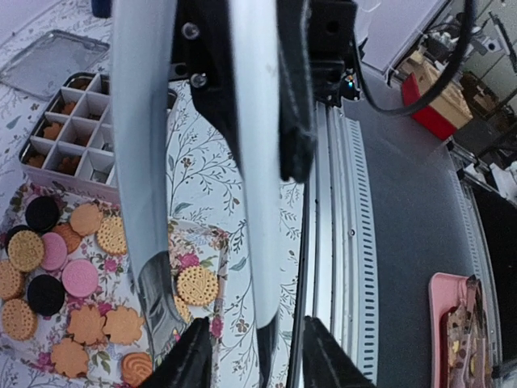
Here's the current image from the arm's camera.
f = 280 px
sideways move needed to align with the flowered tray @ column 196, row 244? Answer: 7.4 cm left
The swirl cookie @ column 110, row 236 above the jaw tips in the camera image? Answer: Yes
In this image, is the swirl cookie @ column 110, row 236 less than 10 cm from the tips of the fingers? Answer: No
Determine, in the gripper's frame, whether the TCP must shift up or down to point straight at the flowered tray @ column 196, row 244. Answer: Down
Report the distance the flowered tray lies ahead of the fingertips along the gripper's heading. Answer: About 20.6 cm
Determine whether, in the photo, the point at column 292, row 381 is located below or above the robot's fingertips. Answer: Below
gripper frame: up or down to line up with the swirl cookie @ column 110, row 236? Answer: Down
